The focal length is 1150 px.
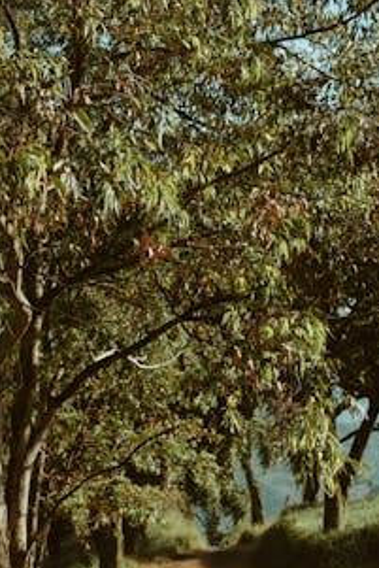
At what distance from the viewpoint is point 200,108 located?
10547mm

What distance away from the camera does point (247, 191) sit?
404 inches

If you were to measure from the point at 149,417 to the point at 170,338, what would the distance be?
5386 millimetres

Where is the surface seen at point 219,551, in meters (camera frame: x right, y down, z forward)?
(1.16, 10.25, 43.69)

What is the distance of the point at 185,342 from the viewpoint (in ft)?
42.4

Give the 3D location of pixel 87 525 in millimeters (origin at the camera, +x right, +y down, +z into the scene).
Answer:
(-2175, 5176, 24659)

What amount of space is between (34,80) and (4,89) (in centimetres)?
39

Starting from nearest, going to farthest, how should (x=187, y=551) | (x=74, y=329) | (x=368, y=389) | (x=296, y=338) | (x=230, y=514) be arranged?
1. (x=296, y=338)
2. (x=74, y=329)
3. (x=368, y=389)
4. (x=187, y=551)
5. (x=230, y=514)

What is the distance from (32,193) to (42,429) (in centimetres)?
444

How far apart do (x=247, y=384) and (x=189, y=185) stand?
206cm

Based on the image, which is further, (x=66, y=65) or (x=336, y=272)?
(x=336, y=272)

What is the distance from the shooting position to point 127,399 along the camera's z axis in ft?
57.5

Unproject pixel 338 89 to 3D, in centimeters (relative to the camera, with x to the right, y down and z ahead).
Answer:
(133, -173, 1022)

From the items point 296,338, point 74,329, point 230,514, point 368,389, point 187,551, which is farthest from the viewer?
point 230,514

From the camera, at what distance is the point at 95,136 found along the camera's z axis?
8248 mm

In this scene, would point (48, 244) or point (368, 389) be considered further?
point (368, 389)

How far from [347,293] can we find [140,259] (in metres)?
3.36

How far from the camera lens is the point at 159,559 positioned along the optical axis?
42.5 m

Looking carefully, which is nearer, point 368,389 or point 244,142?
point 244,142

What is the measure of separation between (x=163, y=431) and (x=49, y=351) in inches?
128

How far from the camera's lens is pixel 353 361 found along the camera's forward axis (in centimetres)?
2811

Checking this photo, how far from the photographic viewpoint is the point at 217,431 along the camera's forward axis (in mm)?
19266

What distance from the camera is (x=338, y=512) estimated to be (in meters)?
33.9
